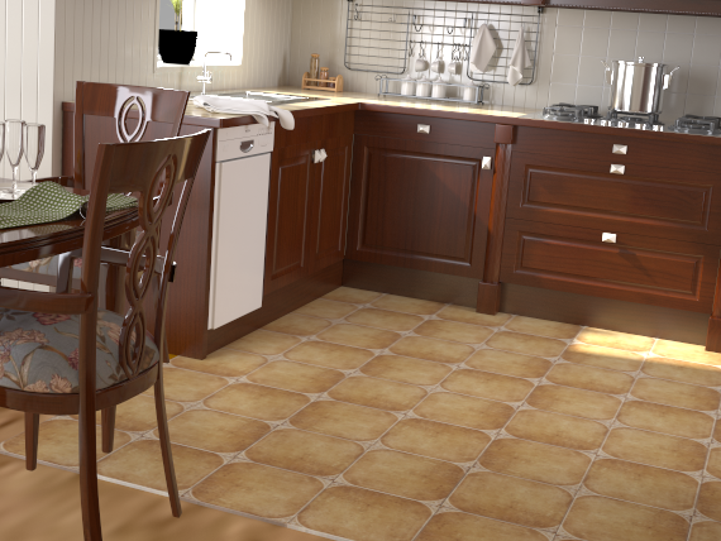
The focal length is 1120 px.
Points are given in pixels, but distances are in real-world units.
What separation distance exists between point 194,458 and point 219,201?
103 cm

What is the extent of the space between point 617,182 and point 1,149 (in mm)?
2776

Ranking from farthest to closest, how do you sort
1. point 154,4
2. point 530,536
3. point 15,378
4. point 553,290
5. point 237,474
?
point 553,290, point 154,4, point 237,474, point 530,536, point 15,378

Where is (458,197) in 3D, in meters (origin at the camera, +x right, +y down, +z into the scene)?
(0.40, -0.30, 4.61)

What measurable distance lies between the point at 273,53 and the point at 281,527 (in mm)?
3093

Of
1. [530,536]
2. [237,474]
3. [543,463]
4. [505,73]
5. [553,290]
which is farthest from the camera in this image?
[505,73]

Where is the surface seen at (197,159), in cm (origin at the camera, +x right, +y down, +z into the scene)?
(-29, -20, 200)

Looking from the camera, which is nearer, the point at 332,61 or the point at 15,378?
the point at 15,378

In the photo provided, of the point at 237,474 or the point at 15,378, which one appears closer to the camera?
the point at 15,378

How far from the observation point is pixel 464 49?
5041mm

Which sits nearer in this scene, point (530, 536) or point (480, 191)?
point (530, 536)

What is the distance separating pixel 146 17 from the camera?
4.15 m

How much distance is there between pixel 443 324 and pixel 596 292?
0.63 metres

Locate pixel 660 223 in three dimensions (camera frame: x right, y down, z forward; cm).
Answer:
(115, -18, 435)

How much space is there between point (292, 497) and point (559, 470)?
0.76 metres

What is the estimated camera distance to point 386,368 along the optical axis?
12.5 ft

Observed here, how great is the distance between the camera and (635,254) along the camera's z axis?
14.4 ft

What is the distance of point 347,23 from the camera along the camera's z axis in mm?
5224

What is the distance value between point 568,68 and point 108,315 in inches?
132

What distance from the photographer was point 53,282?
8.79ft

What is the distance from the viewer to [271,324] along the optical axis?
13.9 ft

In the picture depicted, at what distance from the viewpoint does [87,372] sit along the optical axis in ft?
6.09

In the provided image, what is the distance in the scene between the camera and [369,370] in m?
3.76
